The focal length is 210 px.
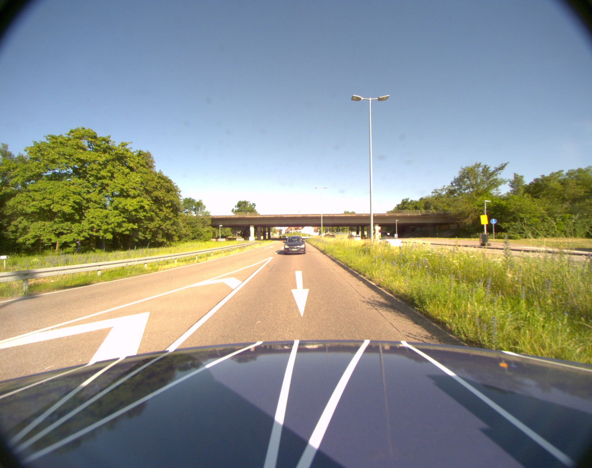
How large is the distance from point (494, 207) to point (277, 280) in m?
59.0

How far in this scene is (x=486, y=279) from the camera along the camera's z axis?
4640 mm

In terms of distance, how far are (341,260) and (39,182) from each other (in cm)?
2174

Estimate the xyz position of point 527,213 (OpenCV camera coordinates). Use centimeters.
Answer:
(4316, -424, 3898)

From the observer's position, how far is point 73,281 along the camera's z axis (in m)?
8.21

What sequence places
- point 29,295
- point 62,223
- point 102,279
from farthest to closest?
1. point 62,223
2. point 102,279
3. point 29,295

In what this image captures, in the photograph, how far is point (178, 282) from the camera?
8.37 m

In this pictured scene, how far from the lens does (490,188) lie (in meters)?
44.6

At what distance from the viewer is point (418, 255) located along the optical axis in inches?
302

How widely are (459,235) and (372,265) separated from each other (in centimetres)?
5386

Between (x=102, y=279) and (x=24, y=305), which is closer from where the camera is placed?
(x=24, y=305)

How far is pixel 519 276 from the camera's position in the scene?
441 cm

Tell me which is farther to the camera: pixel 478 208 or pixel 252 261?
pixel 478 208

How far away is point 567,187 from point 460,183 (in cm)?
1637

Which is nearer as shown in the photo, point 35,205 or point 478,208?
point 35,205

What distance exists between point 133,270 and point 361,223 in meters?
59.8

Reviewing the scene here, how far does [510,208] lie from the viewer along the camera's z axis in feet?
133

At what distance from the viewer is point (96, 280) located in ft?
27.8

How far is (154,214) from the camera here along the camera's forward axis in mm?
20220

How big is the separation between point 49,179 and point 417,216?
6336 centimetres

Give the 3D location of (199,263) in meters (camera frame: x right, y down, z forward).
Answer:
(-6.47, 1.81, 13.78)

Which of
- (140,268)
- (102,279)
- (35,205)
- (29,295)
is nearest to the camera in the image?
(29,295)

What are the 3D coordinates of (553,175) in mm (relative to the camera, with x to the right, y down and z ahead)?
(55987, -13263, 45437)
